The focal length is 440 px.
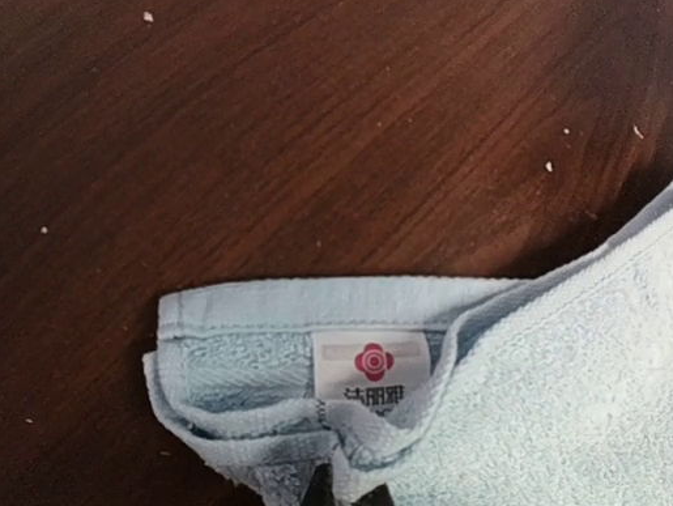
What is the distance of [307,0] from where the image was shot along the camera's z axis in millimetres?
141

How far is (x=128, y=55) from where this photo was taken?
0.404ft

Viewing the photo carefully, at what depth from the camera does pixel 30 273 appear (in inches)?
4.04

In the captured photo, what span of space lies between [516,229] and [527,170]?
0.023 metres

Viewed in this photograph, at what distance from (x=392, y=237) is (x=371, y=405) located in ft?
0.158

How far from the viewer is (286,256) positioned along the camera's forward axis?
118 millimetres

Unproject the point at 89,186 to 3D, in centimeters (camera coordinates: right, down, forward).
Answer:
(-7.1, -1.9, 11.2)

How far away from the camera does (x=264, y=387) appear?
0.338 feet

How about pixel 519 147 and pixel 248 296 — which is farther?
pixel 519 147

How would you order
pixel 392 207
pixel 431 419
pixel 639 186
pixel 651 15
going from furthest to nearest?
pixel 651 15 → pixel 639 186 → pixel 392 207 → pixel 431 419

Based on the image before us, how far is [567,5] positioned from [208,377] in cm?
22.5

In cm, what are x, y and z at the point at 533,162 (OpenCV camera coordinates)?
(7.0, -3.2, 14.4)

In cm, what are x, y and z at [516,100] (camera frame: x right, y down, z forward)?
(6.8, -5.8, 14.9)

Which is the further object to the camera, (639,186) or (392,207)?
(639,186)

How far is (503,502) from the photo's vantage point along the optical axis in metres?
0.105

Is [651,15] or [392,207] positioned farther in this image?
[651,15]

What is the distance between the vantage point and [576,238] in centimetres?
14.0

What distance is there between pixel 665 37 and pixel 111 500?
0.344 m

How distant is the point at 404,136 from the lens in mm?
135

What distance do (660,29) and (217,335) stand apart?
293mm

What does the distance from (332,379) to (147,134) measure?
0.286ft

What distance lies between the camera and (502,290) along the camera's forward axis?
12.3 cm

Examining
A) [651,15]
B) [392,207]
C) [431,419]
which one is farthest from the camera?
[651,15]
